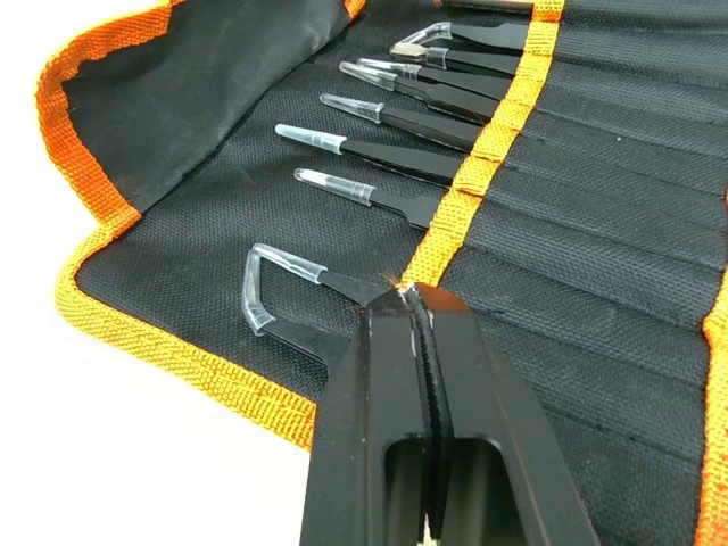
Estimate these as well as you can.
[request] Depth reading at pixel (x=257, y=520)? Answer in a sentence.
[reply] The z-distance from the camera to pixel (x=257, y=520) is 3.7 inches.
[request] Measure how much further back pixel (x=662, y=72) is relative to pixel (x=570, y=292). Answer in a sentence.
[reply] From the camera, pixel (x=662, y=72) is more distant than pixel (x=570, y=292) by 1.4 inches.
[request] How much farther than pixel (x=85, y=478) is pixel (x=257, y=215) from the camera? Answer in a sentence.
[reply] Taking pixel (x=85, y=478) as the reference, pixel (x=257, y=215) is farther away by 1.4 inches.
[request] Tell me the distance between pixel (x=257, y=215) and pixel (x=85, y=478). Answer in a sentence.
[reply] Pixel (x=257, y=215) and pixel (x=85, y=478) sit about 3.1 inches from each other.
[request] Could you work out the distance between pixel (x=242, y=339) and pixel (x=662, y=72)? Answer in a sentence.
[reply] Pixel (x=242, y=339) and pixel (x=662, y=72) are 6.1 inches apart.
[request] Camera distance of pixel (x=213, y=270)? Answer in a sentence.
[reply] From the lens, pixel (x=213, y=270) is about 5.0 inches away.
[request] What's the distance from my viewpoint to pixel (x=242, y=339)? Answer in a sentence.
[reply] Along the camera's viewing axis, pixel (x=242, y=339) is 4.5 inches out.
